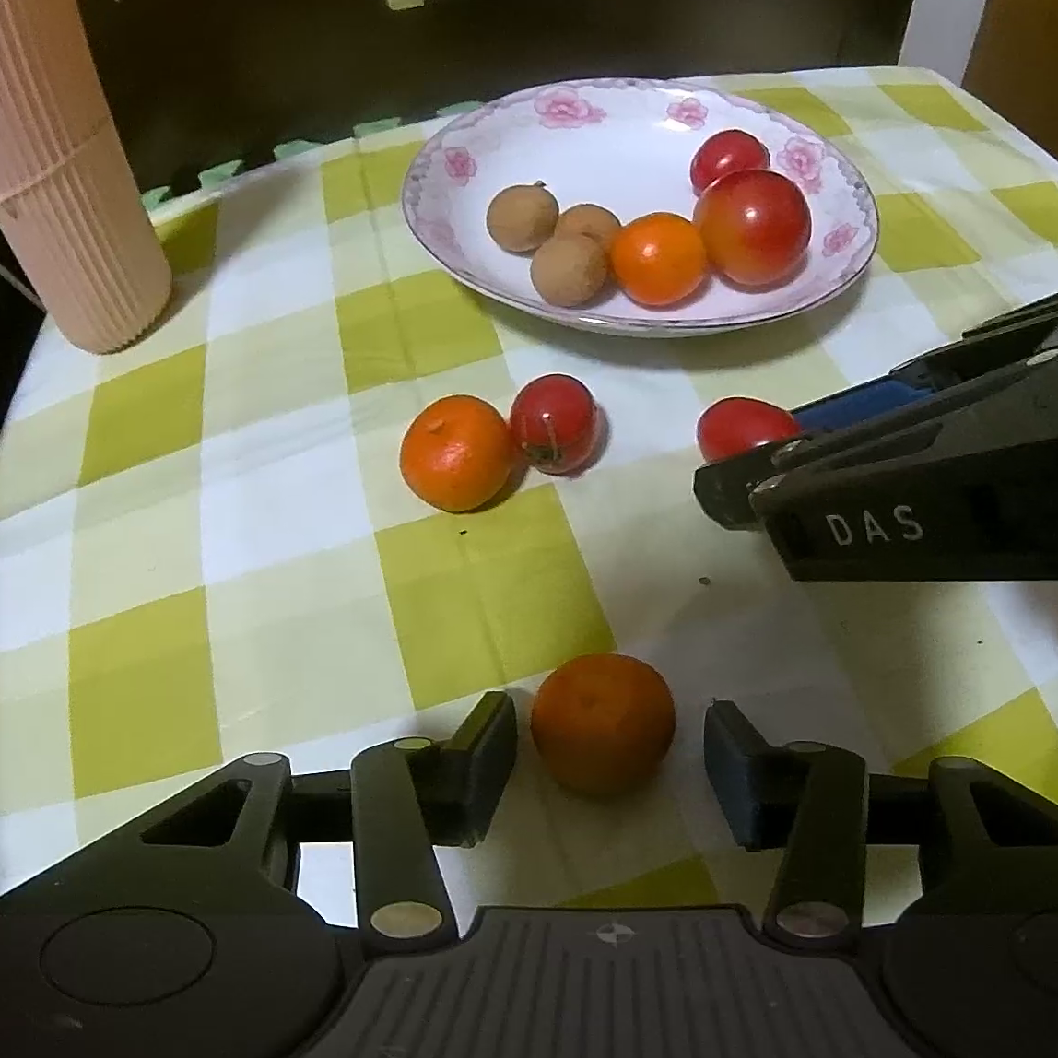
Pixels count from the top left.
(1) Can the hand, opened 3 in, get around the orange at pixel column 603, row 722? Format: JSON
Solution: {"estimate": true}
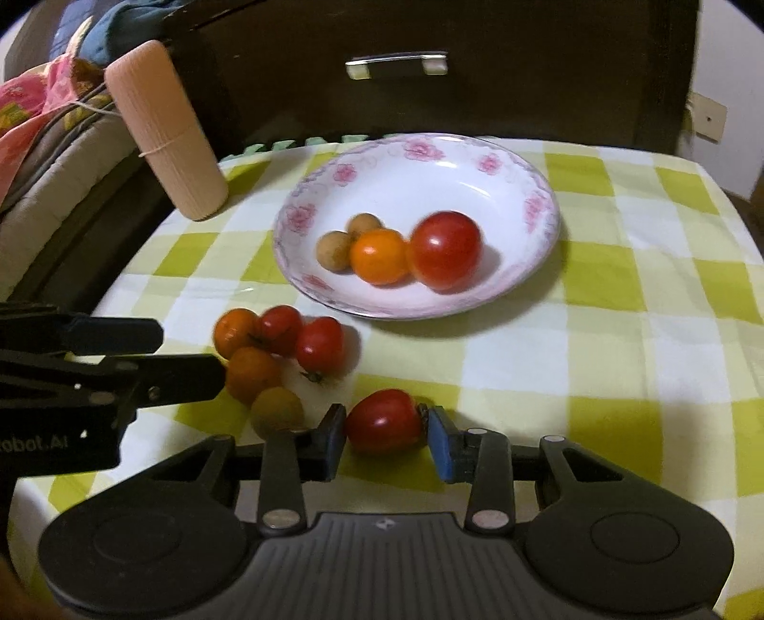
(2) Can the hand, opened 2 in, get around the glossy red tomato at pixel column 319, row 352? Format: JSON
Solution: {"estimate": true}
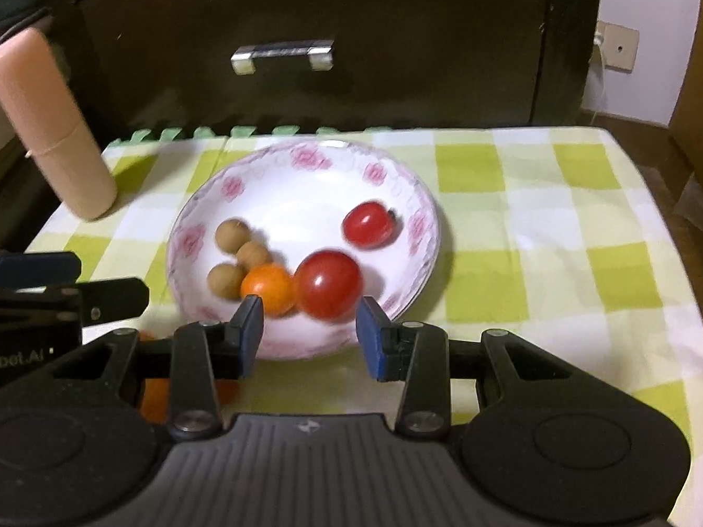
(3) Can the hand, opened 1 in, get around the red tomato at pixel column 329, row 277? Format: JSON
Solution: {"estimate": false}
